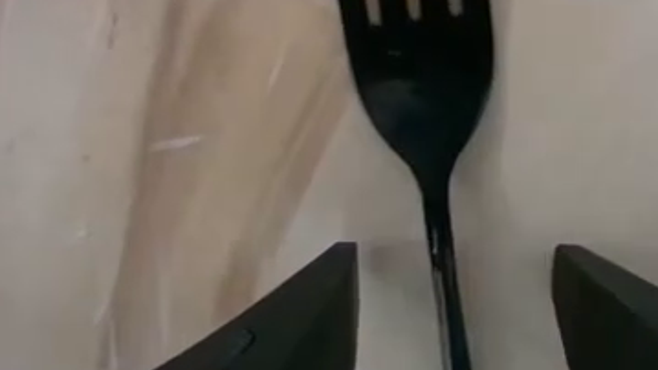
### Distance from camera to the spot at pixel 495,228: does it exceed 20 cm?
no

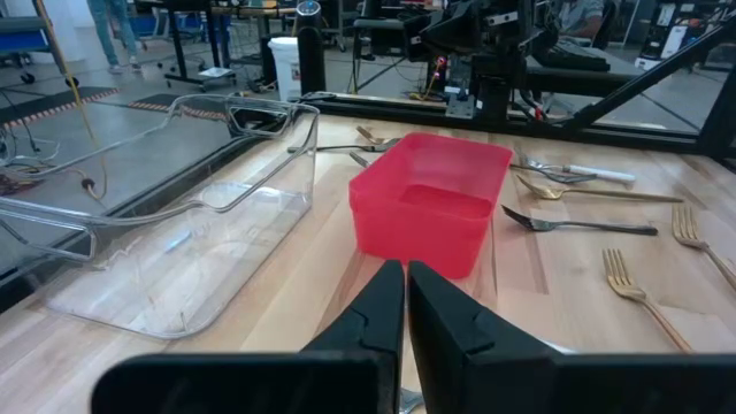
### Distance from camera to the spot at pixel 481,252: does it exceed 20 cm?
yes

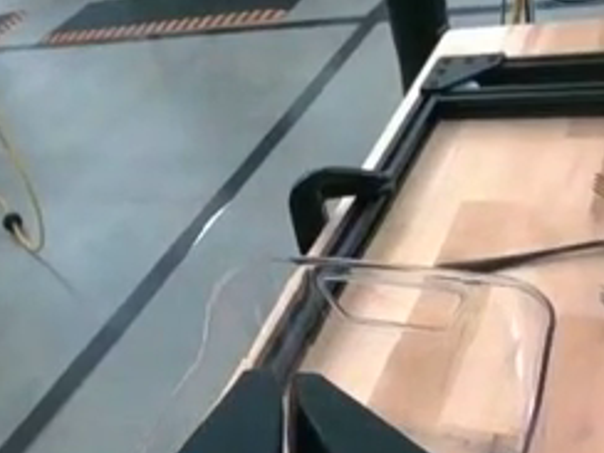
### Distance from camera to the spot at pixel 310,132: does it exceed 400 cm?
no

